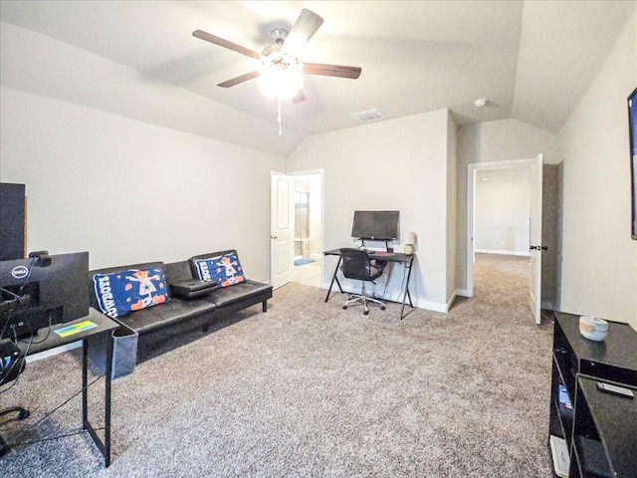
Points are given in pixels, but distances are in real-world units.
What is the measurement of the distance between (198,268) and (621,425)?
12.5 feet

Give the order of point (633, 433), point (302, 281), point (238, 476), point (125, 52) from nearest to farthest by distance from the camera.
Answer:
1. point (633, 433)
2. point (238, 476)
3. point (125, 52)
4. point (302, 281)

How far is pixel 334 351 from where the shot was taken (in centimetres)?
284

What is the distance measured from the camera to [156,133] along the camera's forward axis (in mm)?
3502

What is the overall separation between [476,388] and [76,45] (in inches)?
163

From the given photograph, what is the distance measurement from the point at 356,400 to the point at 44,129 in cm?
359

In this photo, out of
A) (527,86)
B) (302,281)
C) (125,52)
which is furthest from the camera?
(302,281)

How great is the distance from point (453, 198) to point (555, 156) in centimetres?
139

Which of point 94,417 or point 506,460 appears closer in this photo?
point 506,460

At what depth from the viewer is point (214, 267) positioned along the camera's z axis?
3852 mm

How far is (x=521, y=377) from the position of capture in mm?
2336

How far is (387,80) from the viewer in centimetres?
291

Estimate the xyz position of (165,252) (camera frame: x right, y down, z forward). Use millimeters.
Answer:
(-1964, 173, 3691)

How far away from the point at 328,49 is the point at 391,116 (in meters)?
1.93

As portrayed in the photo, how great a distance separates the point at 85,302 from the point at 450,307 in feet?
13.4

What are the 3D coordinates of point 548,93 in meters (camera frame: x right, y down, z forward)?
(2.32, -1.47, 2.89)

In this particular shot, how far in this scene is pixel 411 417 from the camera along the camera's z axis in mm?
1908

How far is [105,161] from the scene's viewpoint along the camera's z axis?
10.1 feet

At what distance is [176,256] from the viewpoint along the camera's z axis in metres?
3.82

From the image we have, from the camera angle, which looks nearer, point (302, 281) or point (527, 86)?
point (527, 86)

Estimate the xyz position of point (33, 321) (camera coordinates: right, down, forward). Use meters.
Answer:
(-1.31, 0.38, 1.32)

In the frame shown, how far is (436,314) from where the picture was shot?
3842mm

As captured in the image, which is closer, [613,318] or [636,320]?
[636,320]
